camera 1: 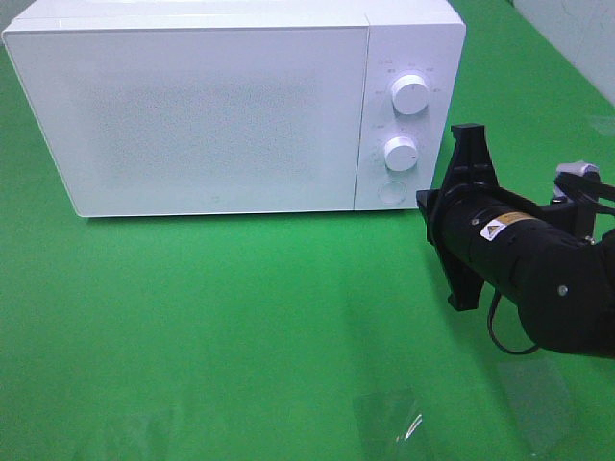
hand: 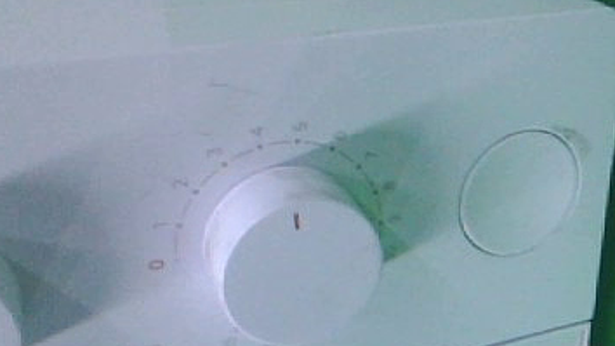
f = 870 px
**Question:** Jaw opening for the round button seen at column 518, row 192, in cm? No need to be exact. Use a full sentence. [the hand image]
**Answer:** To fit around the round button seen at column 518, row 192, the fingers should spread 3 cm.

